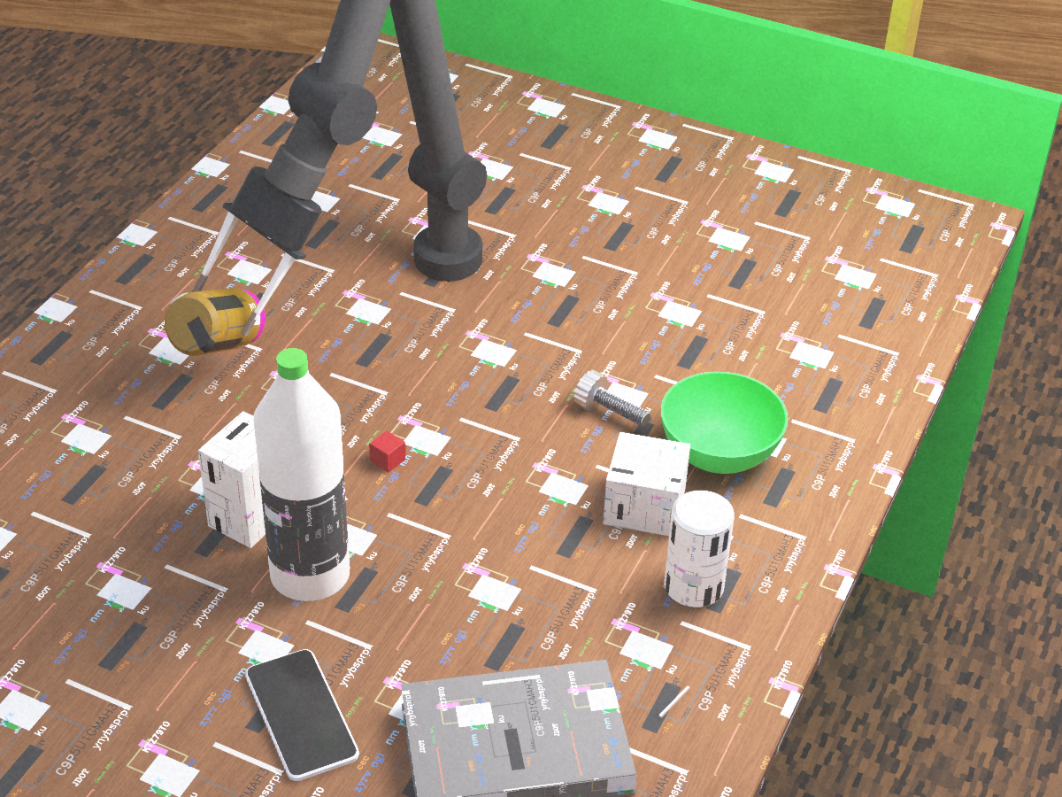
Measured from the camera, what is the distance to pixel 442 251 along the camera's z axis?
7.760 ft

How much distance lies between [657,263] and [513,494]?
48.2 cm

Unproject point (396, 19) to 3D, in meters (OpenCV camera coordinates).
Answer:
(-0.158, -0.443, 2.107)

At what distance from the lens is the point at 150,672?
1879 millimetres

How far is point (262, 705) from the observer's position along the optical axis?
1840mm

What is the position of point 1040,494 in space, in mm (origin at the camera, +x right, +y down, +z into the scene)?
(923, 174, 3259)

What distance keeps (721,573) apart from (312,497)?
17.60 inches

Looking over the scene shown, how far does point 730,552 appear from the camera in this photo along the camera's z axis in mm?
2027

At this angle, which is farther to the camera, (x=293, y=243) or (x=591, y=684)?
(x=293, y=243)

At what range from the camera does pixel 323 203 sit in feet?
8.209

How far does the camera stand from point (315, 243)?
2434mm

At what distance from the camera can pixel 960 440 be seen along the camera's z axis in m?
2.831

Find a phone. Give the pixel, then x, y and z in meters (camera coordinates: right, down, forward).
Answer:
[301,715], at (-0.234, 0.322, 1.832)

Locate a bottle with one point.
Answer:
(302, 483)

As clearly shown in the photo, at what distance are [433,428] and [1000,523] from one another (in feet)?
4.656

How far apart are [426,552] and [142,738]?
38.0 centimetres

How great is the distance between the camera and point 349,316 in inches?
91.33

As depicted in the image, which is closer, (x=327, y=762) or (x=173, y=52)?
(x=327, y=762)

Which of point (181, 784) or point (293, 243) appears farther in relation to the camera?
point (293, 243)
